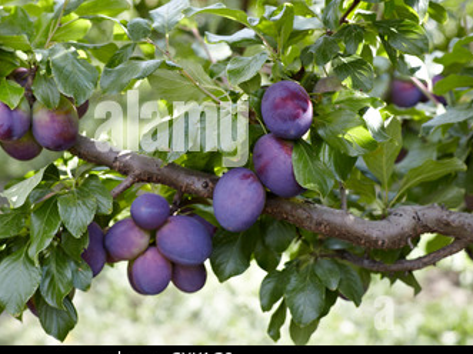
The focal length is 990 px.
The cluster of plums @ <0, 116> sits 0.771 metres from the camera.
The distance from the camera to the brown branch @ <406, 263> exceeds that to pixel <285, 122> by 0.123 metres.
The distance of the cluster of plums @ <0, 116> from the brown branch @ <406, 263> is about 0.366 metres.
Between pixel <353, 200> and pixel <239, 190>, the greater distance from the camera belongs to pixel <353, 200>.
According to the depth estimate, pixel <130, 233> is 0.813 metres from the camera.
